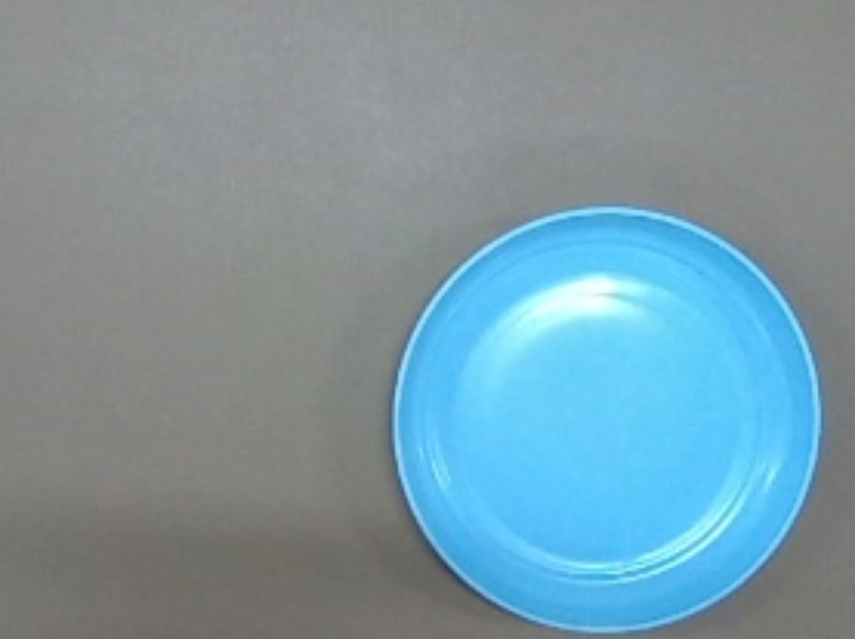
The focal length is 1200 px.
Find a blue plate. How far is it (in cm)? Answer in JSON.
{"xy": [609, 375], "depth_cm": 56.3}
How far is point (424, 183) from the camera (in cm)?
56.9
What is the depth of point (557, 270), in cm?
55.9
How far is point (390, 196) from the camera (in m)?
0.57
